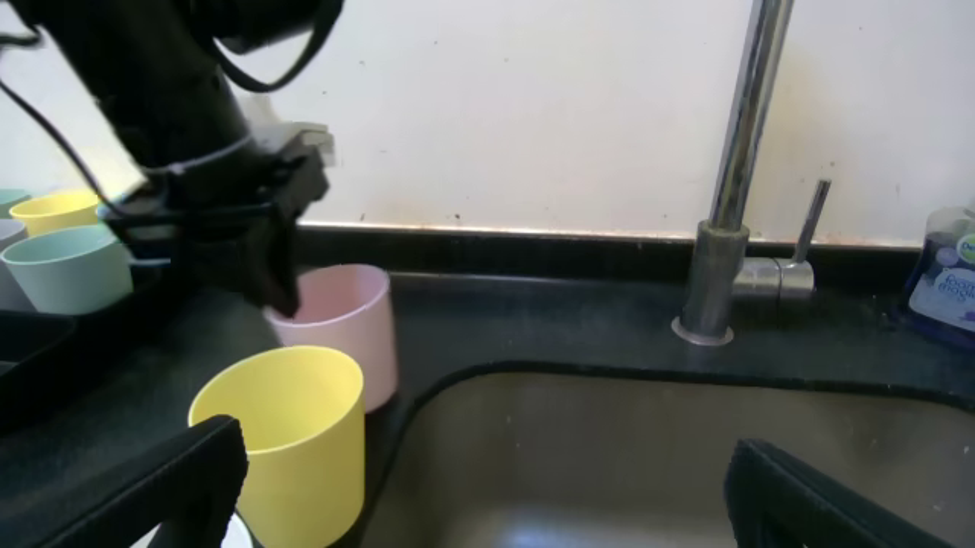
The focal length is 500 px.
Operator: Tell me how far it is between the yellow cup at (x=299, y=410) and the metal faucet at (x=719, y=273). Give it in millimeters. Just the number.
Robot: 303
